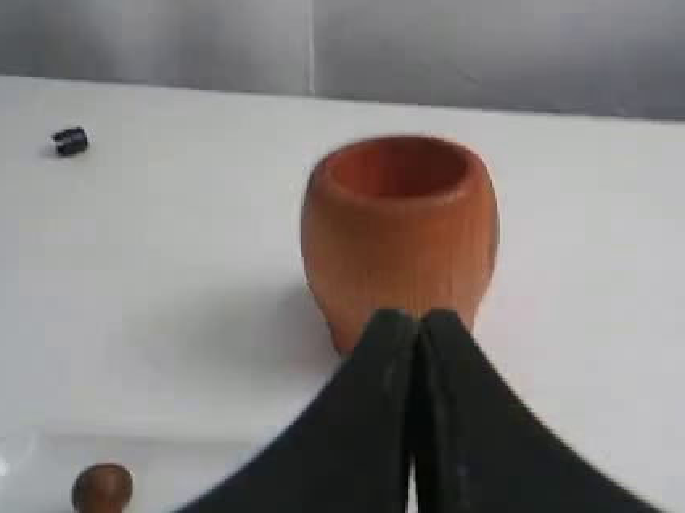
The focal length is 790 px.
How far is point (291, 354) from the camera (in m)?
0.438
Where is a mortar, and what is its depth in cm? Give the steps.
Pixel: (397, 227)
Endpoints: (303, 255), (497, 217)
Span in pixels = √((497 - 303)² + (255 - 217)²) = 198 px
Physical span ≈ 10.0 cm
Depth = focal length · physical span / span in pixels = 790 · 10.0 / 198 = 39.9 cm
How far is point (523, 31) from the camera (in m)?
0.819
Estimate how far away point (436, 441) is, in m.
0.085
